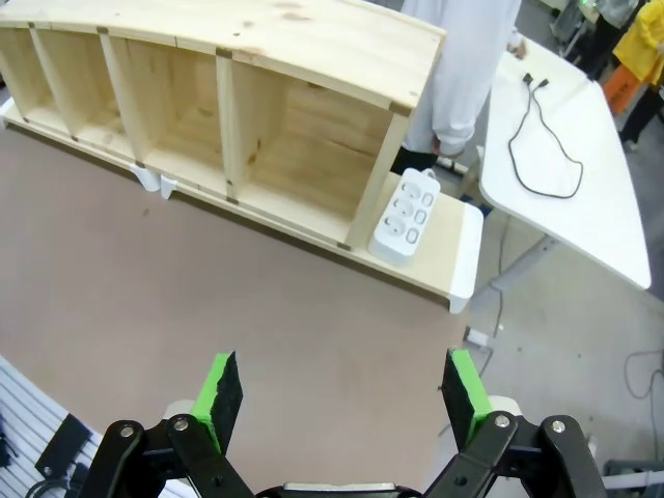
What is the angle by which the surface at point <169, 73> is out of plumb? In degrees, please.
1
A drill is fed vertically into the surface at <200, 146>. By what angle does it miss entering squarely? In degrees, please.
2
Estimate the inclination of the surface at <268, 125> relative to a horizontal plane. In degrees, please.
89
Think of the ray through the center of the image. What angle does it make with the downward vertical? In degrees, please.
31
